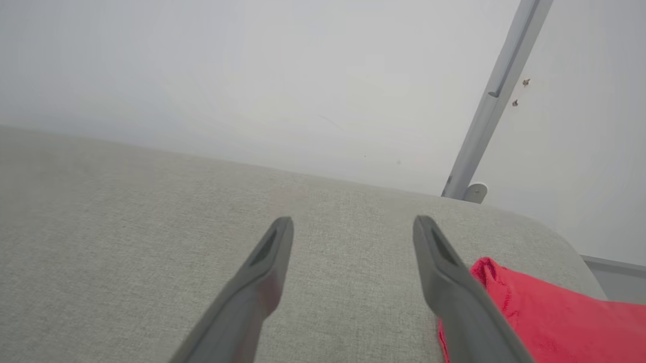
Can you tell how far the spot at (322, 357) is from the camera (m)?
~0.230 m
Can you tell how far the garment at (563, 329) is from the camera (m)?
~0.223 m
Can you tell how far the spot at (346, 21) is from the camera (m)?
~0.449 m
Can you tell how far the spot at (220, 48) is from the camera (m)?
~0.498 m
Can you tell how far the spot at (57, 335) is from the camera (m)?
~0.230 m
Can you tell how far the spot at (394, 171) is from the camera (m)?
~0.604 m
What is the true 3D distance from the spot at (394, 171) to the garment at (563, 329) (m)?
~0.410 m
What is the direct line distance between the spot at (57, 335) and the spot at (645, 224) (m)?
~1.086 m
